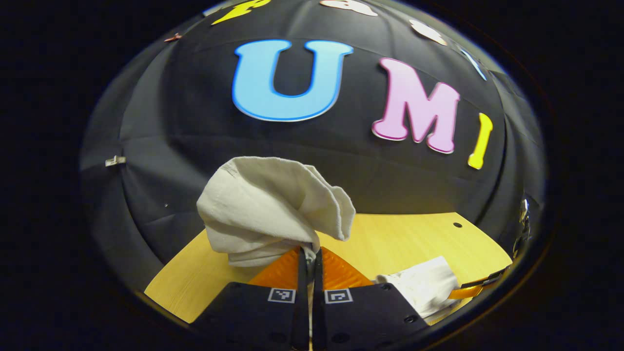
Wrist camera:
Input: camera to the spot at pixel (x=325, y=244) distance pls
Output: 39.1 centimetres
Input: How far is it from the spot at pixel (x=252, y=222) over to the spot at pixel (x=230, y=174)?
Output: 5.6 centimetres
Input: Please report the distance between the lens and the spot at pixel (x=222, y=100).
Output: 35.0 centimetres
